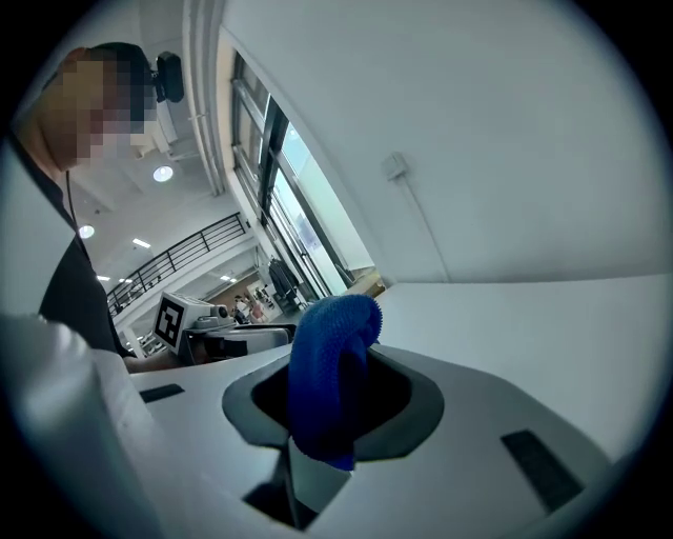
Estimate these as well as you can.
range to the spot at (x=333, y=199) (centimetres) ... 147
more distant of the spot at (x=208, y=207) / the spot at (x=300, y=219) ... spot at (x=208, y=207)
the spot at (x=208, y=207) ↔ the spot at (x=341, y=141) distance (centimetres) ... 494
